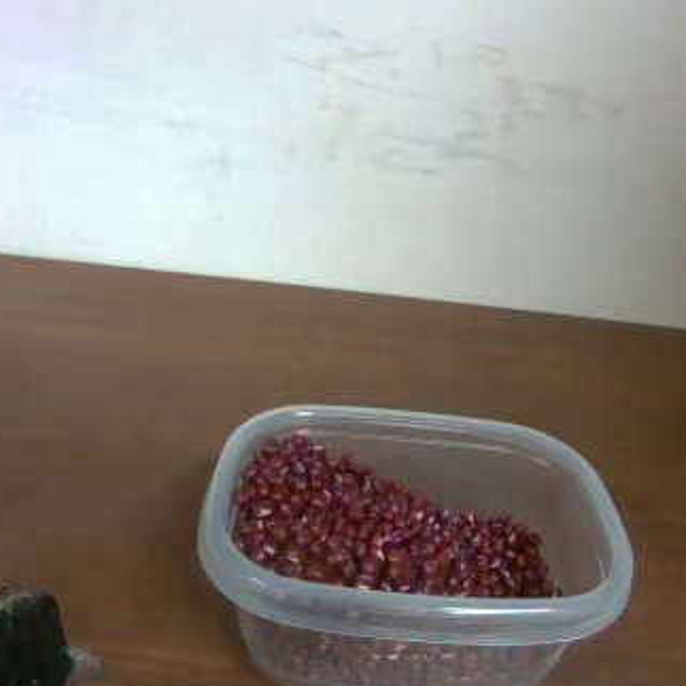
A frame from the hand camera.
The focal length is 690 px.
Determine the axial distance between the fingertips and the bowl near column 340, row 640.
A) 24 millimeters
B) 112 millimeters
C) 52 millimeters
B
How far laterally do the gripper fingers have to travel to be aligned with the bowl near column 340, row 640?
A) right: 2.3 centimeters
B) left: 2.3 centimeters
B
